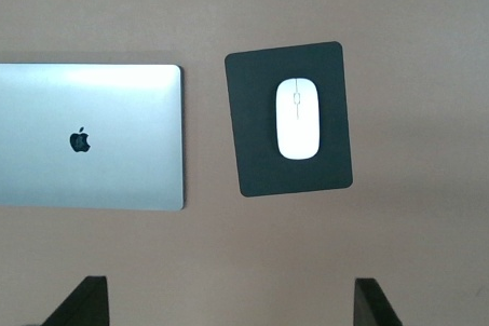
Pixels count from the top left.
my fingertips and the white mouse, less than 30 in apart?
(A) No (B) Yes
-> (B)
